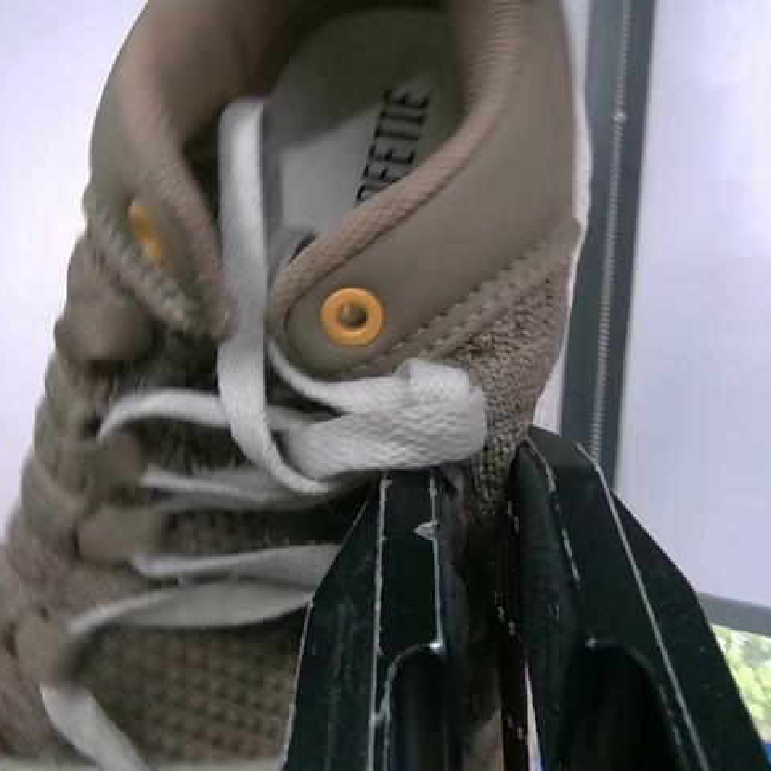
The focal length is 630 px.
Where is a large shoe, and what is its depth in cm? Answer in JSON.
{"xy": [318, 272], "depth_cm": 7.5}
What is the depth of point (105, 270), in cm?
8.7
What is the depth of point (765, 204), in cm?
53.0
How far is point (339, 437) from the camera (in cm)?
7.8
